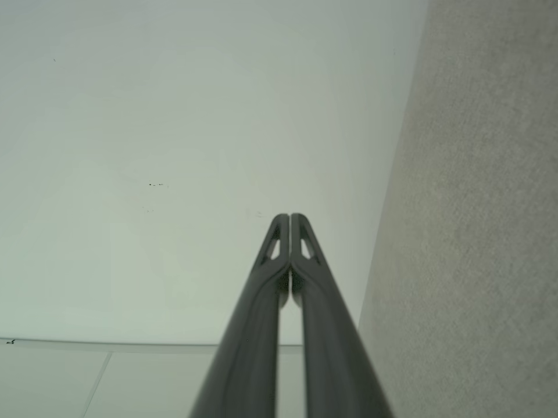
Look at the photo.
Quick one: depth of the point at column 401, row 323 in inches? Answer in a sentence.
The point at column 401, row 323 sits 12.1 inches from the camera.

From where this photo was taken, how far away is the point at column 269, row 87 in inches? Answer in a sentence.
As far as I can tell, the point at column 269, row 87 is 17.9 inches from the camera.

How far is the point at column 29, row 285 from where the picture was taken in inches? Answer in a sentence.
The point at column 29, row 285 has a depth from the camera of 27.0 inches.

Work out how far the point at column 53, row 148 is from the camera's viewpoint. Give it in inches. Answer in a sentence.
Looking through the camera, the point at column 53, row 148 is about 20.4 inches away.

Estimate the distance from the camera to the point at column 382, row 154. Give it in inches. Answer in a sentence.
The distance between the camera and the point at column 382, row 154 comes out to 20.7 inches.

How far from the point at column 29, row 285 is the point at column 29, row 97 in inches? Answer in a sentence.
A string stretched from the point at column 29, row 97 to the point at column 29, row 285 would measure 18.5 inches.

